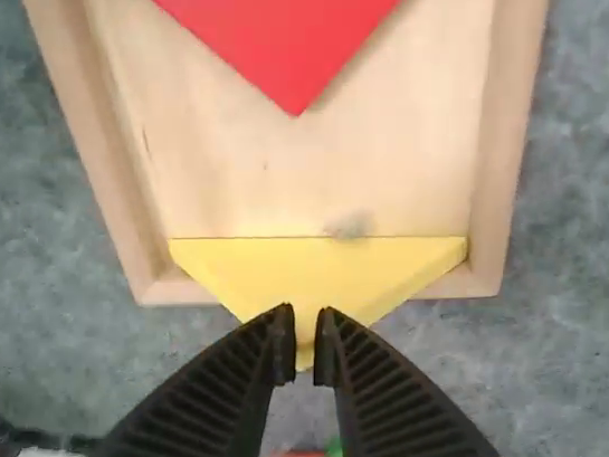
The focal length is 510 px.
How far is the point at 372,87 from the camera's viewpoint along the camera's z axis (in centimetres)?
14.9

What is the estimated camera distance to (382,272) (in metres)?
0.162

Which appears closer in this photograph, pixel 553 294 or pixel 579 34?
pixel 579 34

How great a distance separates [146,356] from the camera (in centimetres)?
20.9

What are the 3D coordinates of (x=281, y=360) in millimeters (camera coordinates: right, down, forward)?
(-5, 30, 115)

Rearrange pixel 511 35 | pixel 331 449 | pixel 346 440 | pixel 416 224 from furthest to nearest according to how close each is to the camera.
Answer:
1. pixel 331 449
2. pixel 416 224
3. pixel 511 35
4. pixel 346 440

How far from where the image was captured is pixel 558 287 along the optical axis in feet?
0.584

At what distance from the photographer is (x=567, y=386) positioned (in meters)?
0.202

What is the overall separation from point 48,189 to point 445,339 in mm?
151

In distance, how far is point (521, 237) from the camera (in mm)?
168

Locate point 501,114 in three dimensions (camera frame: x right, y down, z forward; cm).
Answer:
(5.6, -3.3, 14.5)

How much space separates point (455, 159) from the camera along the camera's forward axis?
0.517 ft

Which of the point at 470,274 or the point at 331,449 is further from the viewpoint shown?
the point at 331,449

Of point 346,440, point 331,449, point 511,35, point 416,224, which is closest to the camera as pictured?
point 346,440

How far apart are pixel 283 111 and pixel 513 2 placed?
0.069 metres

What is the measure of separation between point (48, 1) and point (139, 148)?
46mm

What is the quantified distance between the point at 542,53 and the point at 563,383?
13.3 centimetres

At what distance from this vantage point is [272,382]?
11.4 cm

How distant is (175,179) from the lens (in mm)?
170

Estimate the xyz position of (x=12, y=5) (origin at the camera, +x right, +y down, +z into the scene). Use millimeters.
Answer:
(-80, -61, 143)

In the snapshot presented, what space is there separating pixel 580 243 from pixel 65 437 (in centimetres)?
23.6

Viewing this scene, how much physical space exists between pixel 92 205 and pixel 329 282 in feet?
0.277

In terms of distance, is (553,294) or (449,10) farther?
(553,294)
